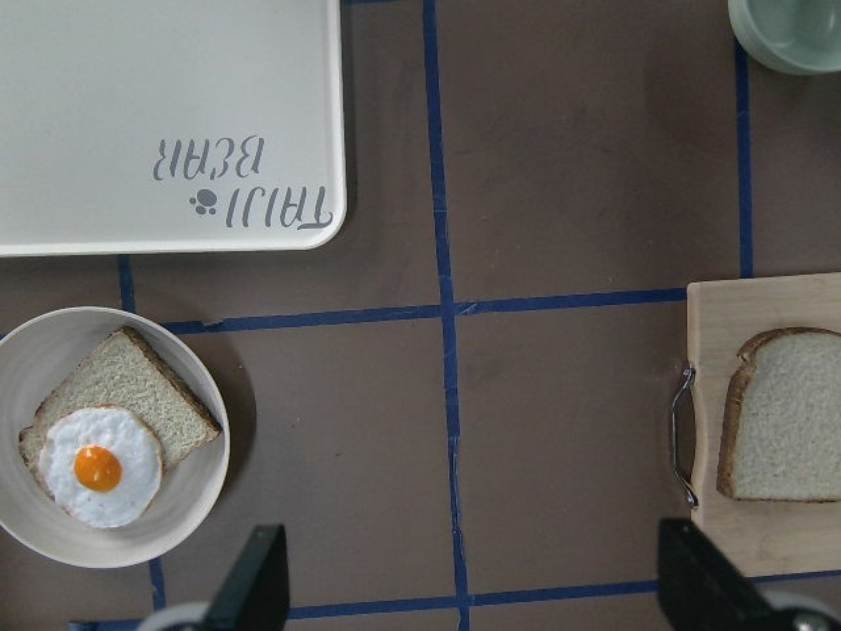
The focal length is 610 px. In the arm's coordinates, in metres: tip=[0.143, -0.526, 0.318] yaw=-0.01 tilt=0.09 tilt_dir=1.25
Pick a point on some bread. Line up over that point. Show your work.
Bread: at (781, 433)
Going straight down, the gripper lands at: (429, 378)
Offset right in the picture ≈ 0.266 m
Offset up in the picture ≈ -0.046 m
Picture right, in the arm's axes = (cos(yaw), sin(yaw)) = (cos(-0.01), sin(-0.01)) = (1.000, -0.010)
Picture up, in the arm's axes = (-sin(yaw), cos(yaw)) = (0.010, 1.000)
Move = offset right × picture right + offset up × picture up = 0.266 × (1.000, -0.010) + (-0.046) × (0.010, 1.000) = (0.266, -0.049) m
Target = tip + move = (0.143, -0.526) + (0.266, -0.049) = (0.409, -0.575) m
Distance to move = √(0.266² + (-0.049)²) = 0.270 m
Lined up before the move (within 0.02 m)? 0.270 ≥ 0.02, so no
